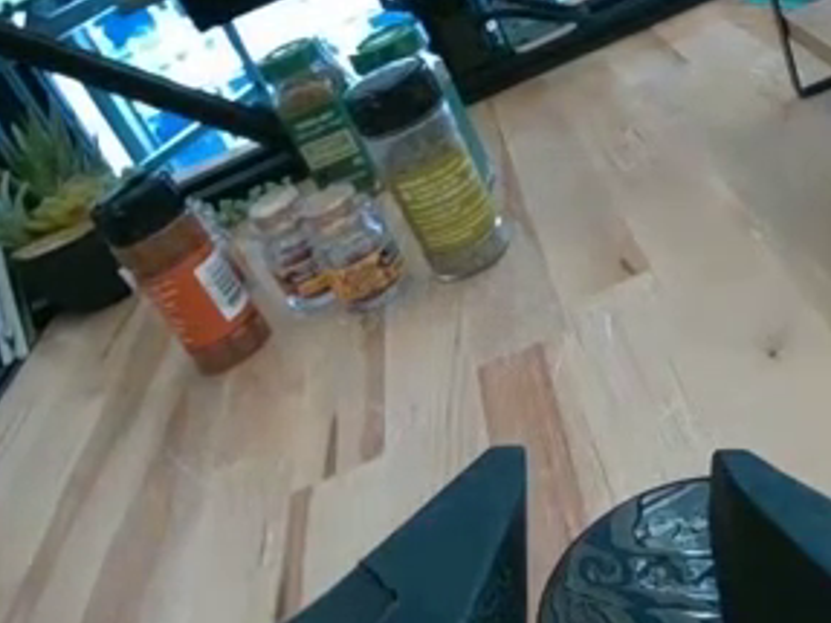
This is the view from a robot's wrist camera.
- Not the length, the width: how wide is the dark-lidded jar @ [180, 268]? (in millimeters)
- Approximately 42 mm.
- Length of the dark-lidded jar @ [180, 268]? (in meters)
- Approximately 0.107 m.
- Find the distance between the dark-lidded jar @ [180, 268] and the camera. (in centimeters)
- Approximately 47.2 cm.
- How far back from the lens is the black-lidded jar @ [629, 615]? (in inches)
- Approximately 5.0 in.
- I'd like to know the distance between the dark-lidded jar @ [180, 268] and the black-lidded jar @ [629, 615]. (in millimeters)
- Approximately 402 mm.
